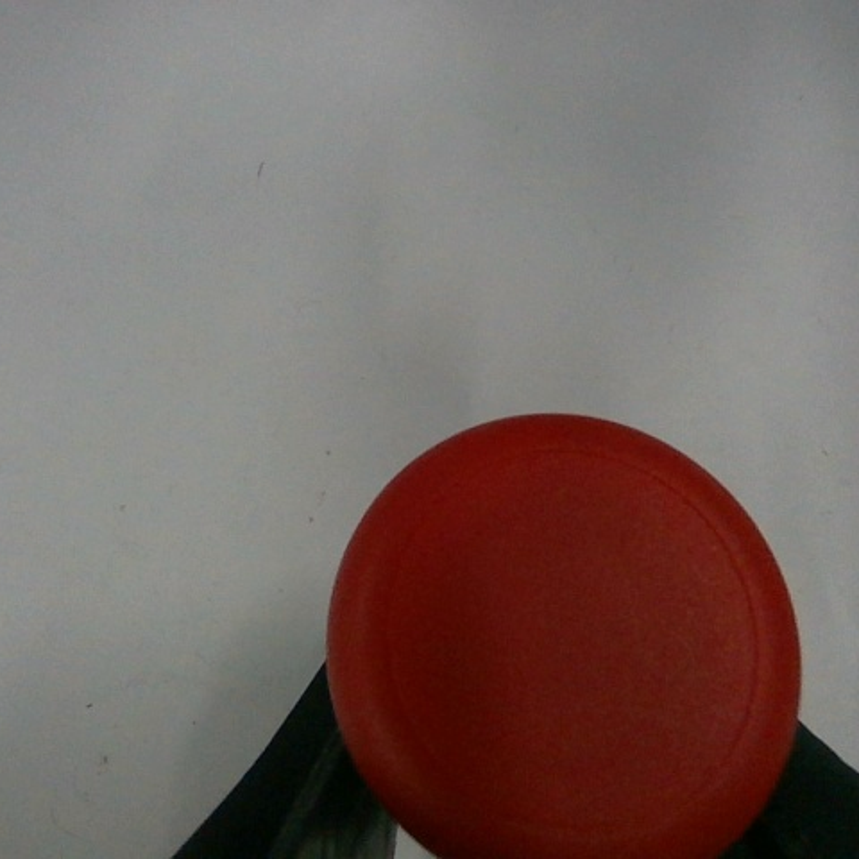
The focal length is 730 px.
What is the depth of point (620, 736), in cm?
5.9
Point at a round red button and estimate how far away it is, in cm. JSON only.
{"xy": [562, 634], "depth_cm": 6.3}
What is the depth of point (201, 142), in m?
0.178
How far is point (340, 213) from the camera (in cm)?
17.0
